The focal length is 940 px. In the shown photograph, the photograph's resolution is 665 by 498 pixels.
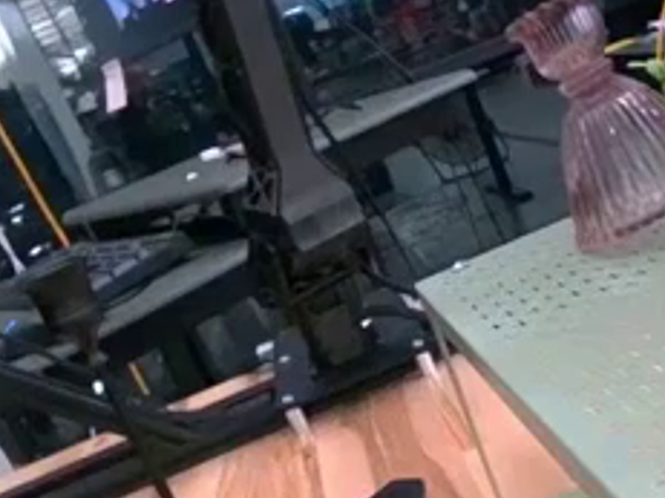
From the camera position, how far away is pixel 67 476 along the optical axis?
77.7 cm

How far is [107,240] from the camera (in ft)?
4.89

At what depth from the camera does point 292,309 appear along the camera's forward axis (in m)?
0.73

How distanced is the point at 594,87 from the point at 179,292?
2.643ft

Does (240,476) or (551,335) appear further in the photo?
(240,476)

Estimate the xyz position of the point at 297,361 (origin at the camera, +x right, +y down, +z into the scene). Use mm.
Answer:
(-26, 95, 787)

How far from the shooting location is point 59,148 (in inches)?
146.69

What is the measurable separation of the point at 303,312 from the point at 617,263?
1.347ft

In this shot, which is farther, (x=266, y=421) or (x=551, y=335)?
(x=266, y=421)

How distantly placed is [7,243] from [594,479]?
145.94 inches

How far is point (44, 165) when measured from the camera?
373.7cm

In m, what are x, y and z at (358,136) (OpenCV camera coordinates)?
(0.041, -0.149, 1.302)

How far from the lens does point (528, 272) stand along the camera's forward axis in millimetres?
373

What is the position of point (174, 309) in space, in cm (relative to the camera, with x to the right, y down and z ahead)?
(-17.5, 7.2, 110.2)

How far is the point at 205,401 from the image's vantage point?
2.657 ft

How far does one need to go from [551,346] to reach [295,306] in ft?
1.48

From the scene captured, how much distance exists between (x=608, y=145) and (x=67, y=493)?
54.3 centimetres

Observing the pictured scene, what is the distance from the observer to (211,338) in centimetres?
113.7

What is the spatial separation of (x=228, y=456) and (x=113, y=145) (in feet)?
10.14

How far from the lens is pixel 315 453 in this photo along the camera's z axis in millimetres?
647
